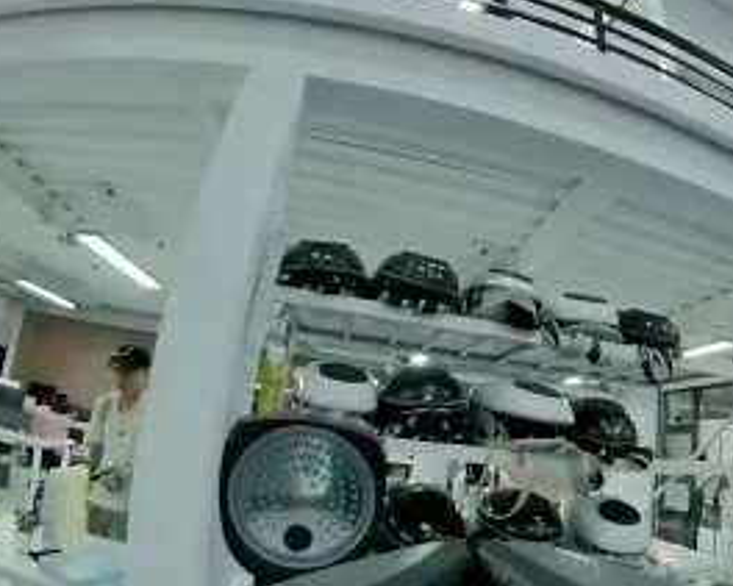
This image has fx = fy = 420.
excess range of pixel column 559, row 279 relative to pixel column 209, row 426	7.0ft
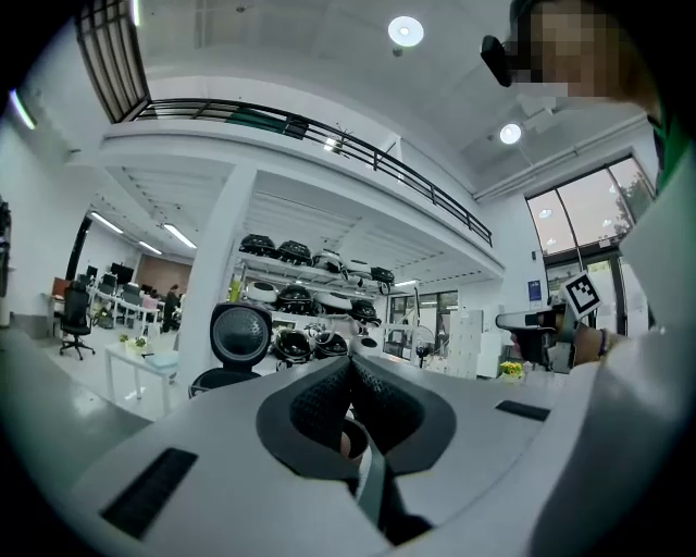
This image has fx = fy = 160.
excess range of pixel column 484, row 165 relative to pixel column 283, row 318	7.5ft
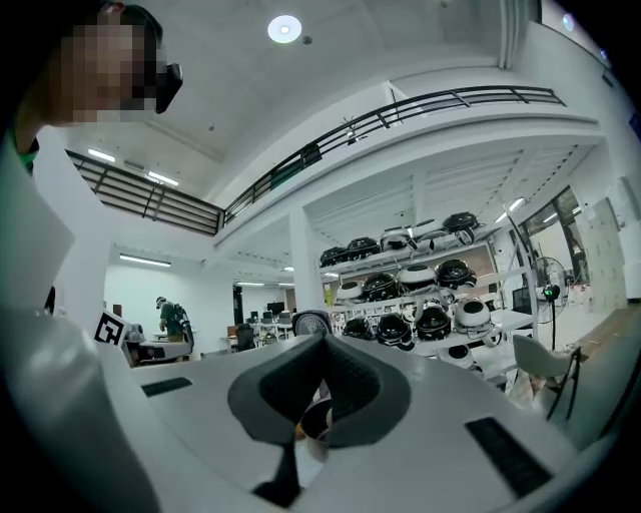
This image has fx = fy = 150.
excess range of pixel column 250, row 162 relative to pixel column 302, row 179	5.6ft
